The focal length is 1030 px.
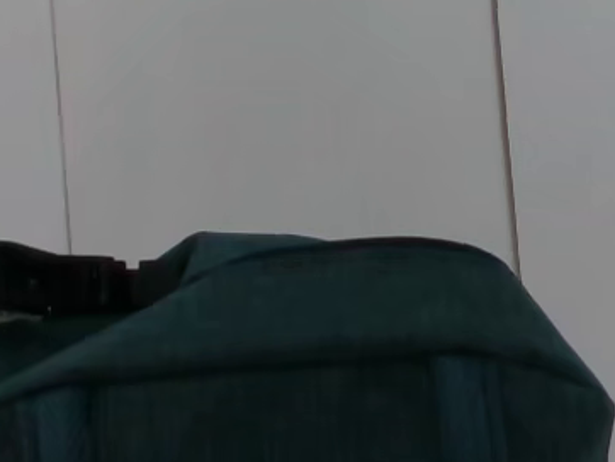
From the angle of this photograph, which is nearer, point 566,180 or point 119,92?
point 566,180

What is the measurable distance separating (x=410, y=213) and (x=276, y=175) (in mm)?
100

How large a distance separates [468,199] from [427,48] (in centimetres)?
9.5

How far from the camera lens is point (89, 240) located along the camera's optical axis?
770mm

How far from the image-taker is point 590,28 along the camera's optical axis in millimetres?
575

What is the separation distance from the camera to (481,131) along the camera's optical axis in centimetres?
60.8

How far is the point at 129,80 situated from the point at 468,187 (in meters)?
0.274

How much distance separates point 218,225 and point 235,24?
0.137m

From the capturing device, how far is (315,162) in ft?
2.180

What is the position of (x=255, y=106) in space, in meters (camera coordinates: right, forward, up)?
(-0.035, 0.687, 0.084)

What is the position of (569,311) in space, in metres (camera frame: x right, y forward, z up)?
(0.152, 0.598, -0.047)

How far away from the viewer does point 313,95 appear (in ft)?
2.174

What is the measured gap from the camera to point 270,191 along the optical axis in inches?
26.90

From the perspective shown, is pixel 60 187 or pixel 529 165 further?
pixel 60 187

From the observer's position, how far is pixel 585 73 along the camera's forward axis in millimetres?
579

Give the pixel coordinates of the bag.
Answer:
(265, 437)

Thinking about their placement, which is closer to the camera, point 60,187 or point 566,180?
point 566,180

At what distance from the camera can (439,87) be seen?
0.618 metres
